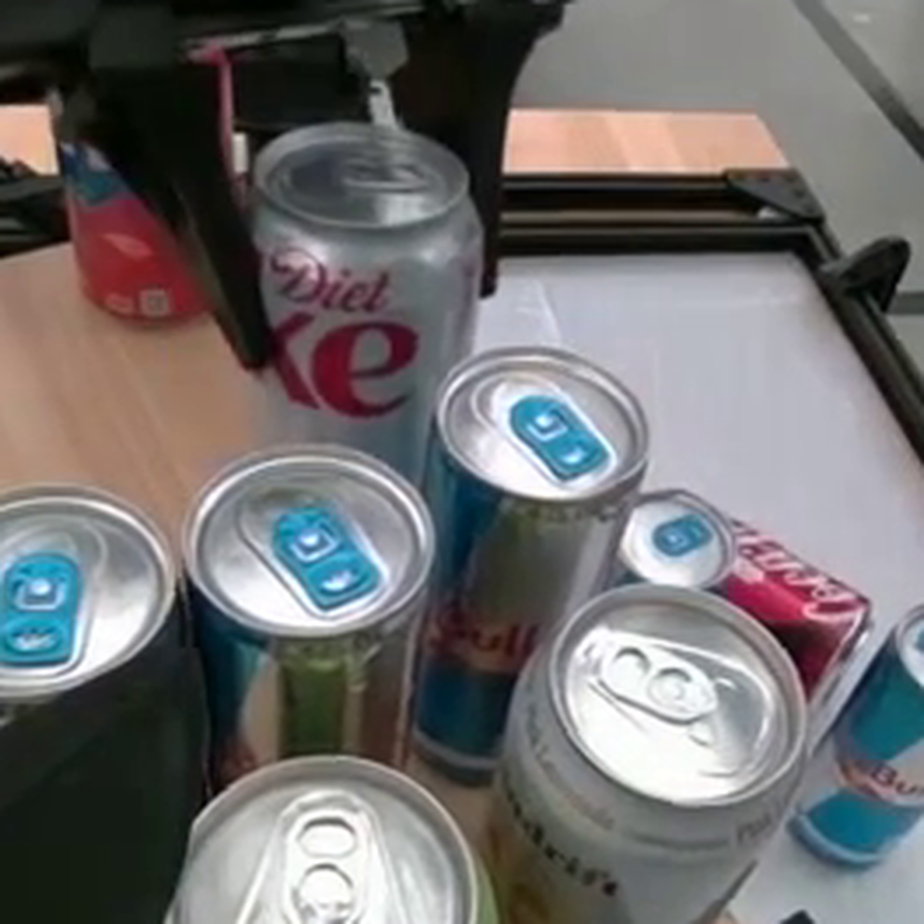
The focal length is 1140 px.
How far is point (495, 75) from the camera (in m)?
0.307
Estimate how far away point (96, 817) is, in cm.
8.0
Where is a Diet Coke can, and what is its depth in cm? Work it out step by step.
Location: (369, 260)
Endpoints: (267, 316), (486, 289)
Apparent size = √((486 - 267)² + (316 - 289)²) = 221 px
Physical size ≈ 5.7 cm
Distance = focal length × physical size / apparent size = 1140 × 5.7 / 221 = 29.4 cm
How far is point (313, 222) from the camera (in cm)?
27.5
